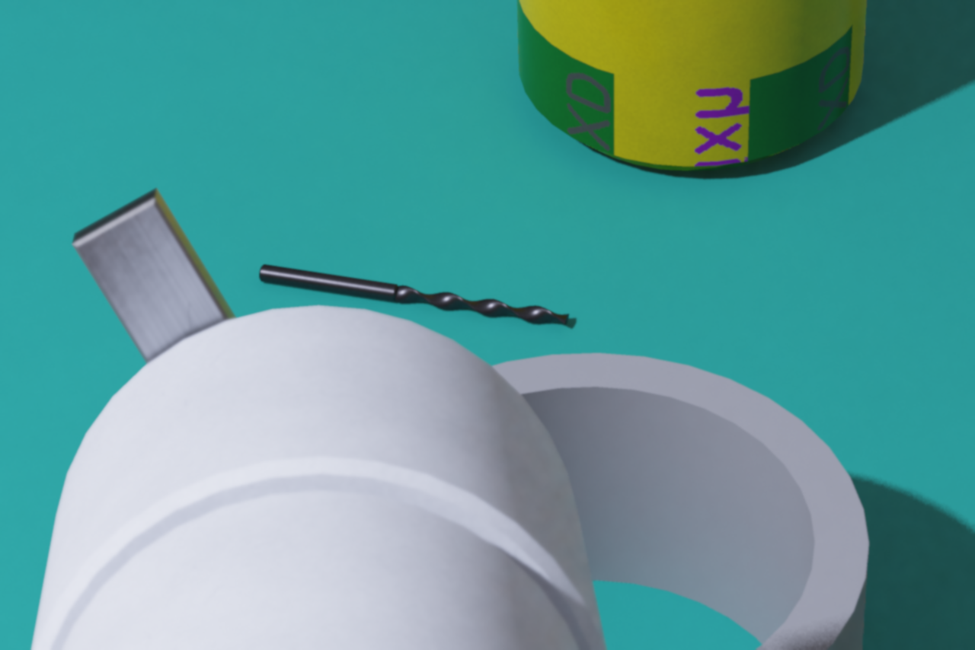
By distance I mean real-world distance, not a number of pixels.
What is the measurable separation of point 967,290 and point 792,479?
0.405 ft

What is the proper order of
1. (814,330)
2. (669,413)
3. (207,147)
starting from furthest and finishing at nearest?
(207,147)
(814,330)
(669,413)

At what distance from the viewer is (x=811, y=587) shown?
0.587 meters

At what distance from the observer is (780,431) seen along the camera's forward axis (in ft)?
2.022

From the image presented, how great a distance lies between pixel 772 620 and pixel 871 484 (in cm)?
5.0

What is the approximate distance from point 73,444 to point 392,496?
296 millimetres

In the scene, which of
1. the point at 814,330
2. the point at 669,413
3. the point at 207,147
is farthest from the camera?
the point at 207,147

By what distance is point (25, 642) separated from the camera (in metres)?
0.649

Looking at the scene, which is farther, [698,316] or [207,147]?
[207,147]

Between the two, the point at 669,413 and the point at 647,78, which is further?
the point at 647,78

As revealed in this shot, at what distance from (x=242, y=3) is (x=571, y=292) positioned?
0.126 m

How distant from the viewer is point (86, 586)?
0.404 m

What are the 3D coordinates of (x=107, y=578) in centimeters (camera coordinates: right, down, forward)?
(-4.3, 2.9, 40.3)

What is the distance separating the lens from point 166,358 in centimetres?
45.5

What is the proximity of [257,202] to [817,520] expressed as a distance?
189 millimetres

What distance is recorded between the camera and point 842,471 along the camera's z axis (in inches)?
23.95

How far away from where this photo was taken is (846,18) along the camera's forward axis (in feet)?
2.420

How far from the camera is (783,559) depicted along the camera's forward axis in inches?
24.55

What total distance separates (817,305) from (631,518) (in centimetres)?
8.9

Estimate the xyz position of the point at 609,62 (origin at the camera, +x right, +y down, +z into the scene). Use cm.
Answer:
(2.5, -5.4, 73.0)

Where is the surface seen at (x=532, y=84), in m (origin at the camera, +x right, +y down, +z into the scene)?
(0.009, -0.051, 0.756)

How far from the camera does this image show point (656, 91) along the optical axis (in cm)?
73.0
